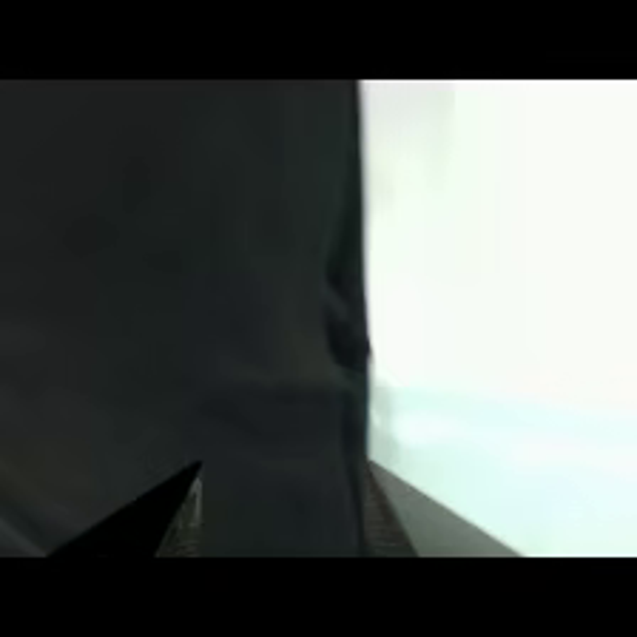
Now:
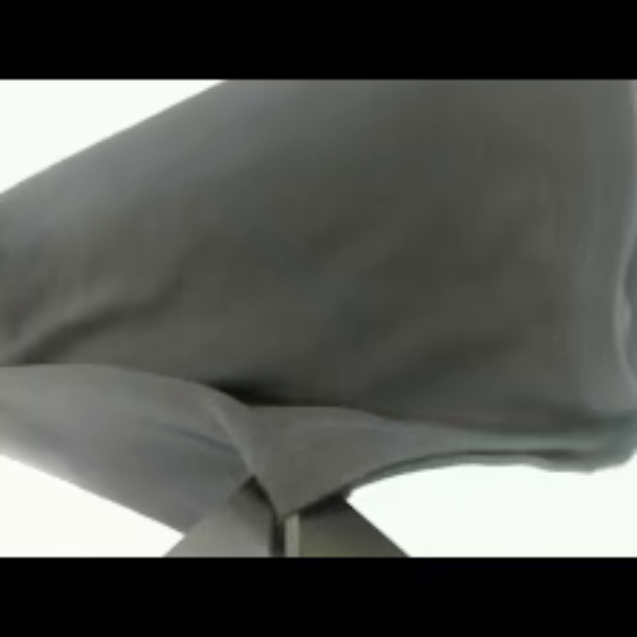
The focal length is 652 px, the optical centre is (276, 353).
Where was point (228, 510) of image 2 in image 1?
on the gripper
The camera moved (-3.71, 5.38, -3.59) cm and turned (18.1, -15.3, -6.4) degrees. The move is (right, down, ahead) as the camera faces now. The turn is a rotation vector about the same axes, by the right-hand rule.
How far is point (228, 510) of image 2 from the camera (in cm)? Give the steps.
Same point in image 1: it moves with the camera, so can't triangulate
Depth: about 15.2 cm
